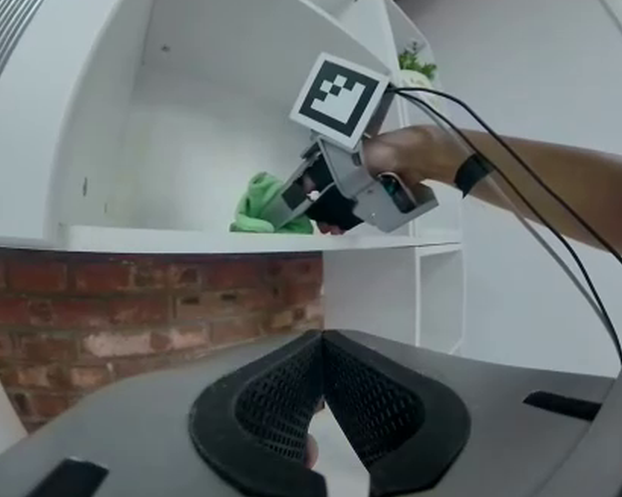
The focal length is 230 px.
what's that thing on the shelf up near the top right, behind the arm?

It's a leafy green plant in a pale pot.

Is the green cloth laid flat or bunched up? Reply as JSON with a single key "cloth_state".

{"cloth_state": "bunched up"}

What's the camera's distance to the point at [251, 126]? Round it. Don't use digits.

Seventeen inches

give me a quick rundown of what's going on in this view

A person's arm reaches in from the right, holding a grey hand-held gripper with a black and white square marker on it. The gripper is at a green cloth on a white shelf, with a red brick wall visible below. Another gripper's black fingers fill the bottom of the frame.

